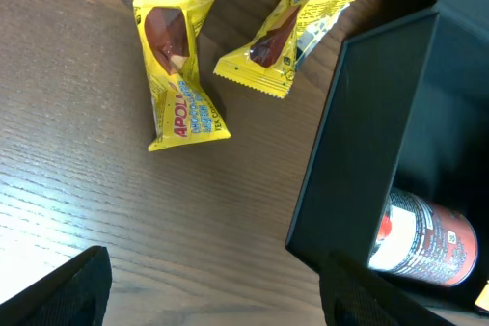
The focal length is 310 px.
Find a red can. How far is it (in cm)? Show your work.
Location: (424, 250)
Edges: (417, 279), (439, 205)
Span in pixels = sqrt((439 - 417)^2 + (279 - 205)^2) = 77 px
Real span: about 5.7 cm
Depth = focal length * real span / span in pixels = 310 * 5.7 / 77 = 22.9 cm
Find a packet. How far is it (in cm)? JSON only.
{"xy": [171, 7], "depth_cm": 19.5}
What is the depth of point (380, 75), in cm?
21.5
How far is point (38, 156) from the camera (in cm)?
20.1
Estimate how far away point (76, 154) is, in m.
0.208
